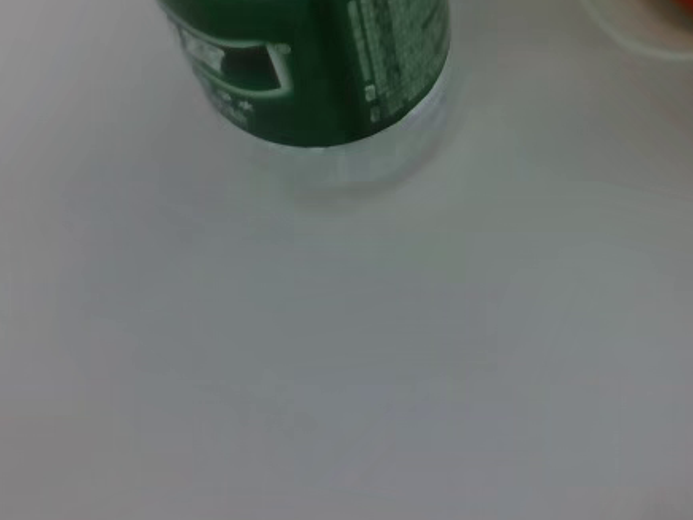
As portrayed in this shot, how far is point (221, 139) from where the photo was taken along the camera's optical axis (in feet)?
0.803

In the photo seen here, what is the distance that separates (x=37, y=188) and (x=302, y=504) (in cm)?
10.5

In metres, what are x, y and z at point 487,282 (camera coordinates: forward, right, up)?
(0.221, 0.033, -0.005)

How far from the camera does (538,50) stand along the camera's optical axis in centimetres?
24.2

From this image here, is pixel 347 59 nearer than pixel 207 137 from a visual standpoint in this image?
Yes

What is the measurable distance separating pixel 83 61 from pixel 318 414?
11.5 cm

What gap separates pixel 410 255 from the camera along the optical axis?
0.742ft

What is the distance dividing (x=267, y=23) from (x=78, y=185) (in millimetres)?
94

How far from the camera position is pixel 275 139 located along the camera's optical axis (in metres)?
0.210

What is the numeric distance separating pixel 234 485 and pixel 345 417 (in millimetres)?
28

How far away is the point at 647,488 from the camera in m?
0.200

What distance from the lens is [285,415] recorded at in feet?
0.710

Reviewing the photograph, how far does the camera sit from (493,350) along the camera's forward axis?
21.5cm

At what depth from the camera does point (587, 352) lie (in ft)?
0.695

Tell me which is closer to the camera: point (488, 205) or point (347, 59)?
point (347, 59)

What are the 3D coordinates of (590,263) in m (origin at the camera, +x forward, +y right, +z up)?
(0.219, 0.056, -0.001)

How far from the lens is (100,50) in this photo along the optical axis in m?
0.260

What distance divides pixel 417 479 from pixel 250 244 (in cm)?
6.9

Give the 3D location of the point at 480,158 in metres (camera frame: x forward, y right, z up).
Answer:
(0.233, 0.033, 0.025)

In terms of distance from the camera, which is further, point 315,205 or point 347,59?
point 315,205

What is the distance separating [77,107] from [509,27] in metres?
0.113
